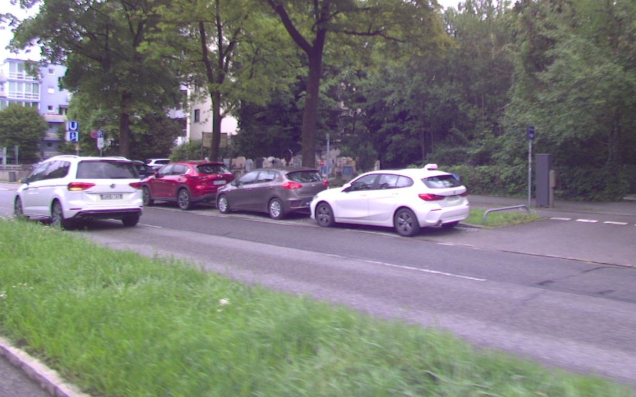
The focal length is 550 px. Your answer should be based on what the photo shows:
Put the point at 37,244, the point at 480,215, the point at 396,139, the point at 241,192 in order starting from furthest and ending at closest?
the point at 396,139 > the point at 241,192 > the point at 480,215 > the point at 37,244

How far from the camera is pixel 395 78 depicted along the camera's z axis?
111 feet

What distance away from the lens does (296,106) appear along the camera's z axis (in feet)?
135

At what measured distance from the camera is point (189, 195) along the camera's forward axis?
1944cm

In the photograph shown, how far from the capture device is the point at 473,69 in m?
29.3

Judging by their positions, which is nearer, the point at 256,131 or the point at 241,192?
the point at 241,192

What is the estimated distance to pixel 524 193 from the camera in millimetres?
20266

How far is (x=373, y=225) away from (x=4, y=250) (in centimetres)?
738

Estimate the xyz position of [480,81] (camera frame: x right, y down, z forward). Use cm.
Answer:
(975, -679, 3191)

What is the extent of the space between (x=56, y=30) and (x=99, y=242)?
1972 centimetres

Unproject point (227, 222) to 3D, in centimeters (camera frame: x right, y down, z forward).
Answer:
(-241, 61, 1535)

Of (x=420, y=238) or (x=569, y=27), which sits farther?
(x=569, y=27)

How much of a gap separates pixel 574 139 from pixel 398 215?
10151 mm

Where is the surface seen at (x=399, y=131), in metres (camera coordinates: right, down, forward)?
(5.77, -4.58, 38.29)

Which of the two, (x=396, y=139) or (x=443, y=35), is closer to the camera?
(x=443, y=35)

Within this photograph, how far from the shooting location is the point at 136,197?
12.1 metres

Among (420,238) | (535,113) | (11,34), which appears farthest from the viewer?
(11,34)

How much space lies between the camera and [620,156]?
18.0 metres

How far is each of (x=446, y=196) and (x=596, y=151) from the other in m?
11.0

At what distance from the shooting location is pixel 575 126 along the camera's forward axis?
16.8 meters

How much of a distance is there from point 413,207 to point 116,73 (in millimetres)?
19898

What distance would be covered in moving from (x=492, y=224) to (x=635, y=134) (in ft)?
31.8

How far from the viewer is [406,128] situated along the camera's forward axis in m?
39.9
